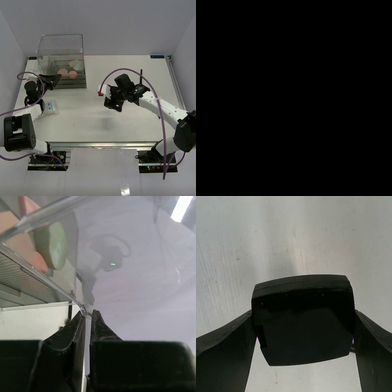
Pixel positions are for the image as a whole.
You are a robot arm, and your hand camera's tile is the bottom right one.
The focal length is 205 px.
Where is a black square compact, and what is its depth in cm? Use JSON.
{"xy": [302, 318], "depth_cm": 13.4}
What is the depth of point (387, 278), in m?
0.31
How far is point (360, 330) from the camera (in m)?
0.13
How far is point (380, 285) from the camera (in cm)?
30.8
